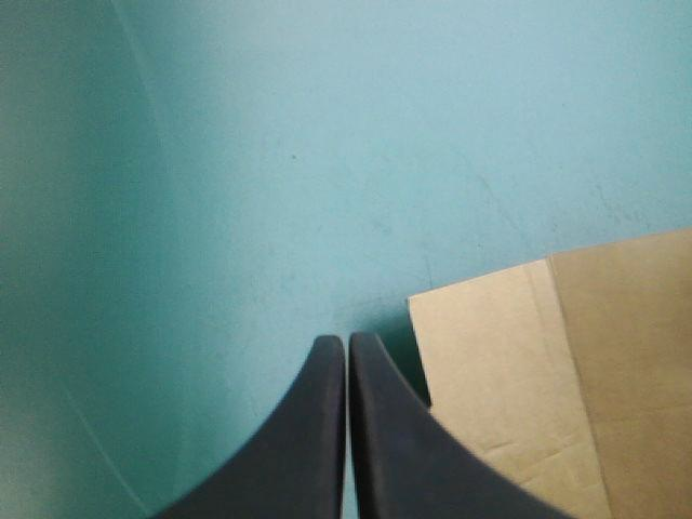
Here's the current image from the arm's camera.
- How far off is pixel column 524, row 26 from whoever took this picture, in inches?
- 17.9 inches.
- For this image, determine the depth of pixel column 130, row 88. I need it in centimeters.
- 34.4 centimeters.
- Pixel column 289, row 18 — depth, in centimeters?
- 39.4 centimeters.
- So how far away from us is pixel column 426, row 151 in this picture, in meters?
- 0.388 meters.
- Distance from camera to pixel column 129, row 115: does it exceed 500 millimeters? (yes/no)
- No.
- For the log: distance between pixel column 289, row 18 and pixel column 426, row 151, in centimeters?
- 14.0 centimeters.
